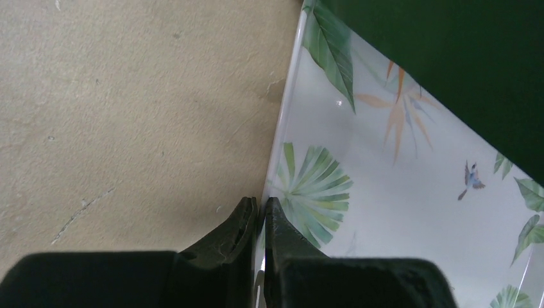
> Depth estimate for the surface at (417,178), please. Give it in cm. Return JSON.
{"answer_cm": 19.0}
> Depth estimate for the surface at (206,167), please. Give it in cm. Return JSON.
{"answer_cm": 14.4}
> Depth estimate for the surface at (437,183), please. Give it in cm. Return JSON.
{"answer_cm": 19.8}
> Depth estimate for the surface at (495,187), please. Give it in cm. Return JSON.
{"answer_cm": 22.4}
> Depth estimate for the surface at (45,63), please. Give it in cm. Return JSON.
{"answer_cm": 11.2}
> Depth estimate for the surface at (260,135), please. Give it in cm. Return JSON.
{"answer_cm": 15.2}
